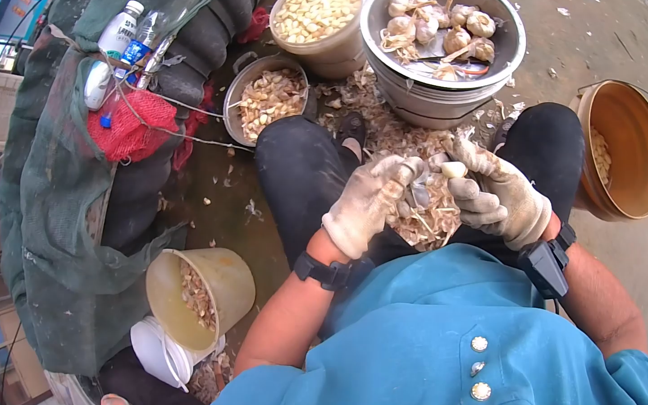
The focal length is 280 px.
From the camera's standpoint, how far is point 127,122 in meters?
0.384

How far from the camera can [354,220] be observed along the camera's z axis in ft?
0.954

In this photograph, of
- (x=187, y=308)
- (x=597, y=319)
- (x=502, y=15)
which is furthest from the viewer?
(x=187, y=308)

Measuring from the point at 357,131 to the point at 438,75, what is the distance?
32.2 cm

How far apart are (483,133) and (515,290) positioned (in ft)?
1.916

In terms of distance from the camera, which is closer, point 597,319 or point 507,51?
point 597,319

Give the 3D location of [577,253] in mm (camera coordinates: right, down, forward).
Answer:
(273, 53, 202)

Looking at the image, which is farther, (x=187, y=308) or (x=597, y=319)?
(x=187, y=308)

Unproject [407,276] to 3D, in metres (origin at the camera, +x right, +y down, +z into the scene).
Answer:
(0.098, 0.087, 0.309)

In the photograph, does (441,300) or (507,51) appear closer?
(441,300)

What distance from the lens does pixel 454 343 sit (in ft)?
0.647

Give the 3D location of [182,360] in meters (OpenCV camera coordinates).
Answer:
(-0.483, 0.498, 0.708)

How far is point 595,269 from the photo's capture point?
0.187 meters

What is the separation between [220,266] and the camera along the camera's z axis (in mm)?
786

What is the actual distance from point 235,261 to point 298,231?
560mm

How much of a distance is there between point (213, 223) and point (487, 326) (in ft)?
3.130

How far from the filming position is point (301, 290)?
30.2 cm

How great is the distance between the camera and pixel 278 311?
0.991ft

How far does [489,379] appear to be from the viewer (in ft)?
0.474

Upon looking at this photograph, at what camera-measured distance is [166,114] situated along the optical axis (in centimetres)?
42.6

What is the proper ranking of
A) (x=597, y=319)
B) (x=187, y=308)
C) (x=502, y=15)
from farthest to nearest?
1. (x=187, y=308)
2. (x=502, y=15)
3. (x=597, y=319)

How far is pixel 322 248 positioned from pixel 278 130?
18.5cm

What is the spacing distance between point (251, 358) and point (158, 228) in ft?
3.170
